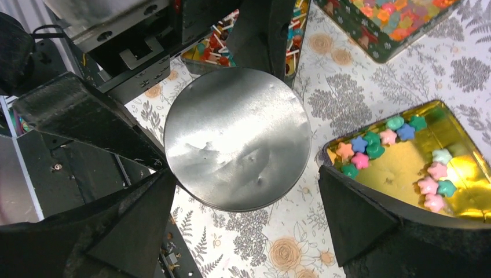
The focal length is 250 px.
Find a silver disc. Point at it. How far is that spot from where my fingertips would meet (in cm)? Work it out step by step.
Where the fingertips would meet: at (246, 172), depth ≈ 14.9 cm
Silver disc: at (237, 140), depth ≈ 13.6 cm
Ahead = object depth − fingertip depth = 13.6 − 14.9 = -1.3 cm
Right of the fingertips ≈ -0.5 cm
Down from the fingertips ≈ -1.9 cm
Distance = √(ahead² + right² + down²) = √((-1.3)² + (-0.5)² + (-1.9)²) = 2.4 cm
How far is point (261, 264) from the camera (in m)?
0.328
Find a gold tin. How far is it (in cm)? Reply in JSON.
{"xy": [394, 172], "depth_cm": 34.5}
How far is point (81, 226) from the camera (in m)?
0.067
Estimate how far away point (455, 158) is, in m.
0.334
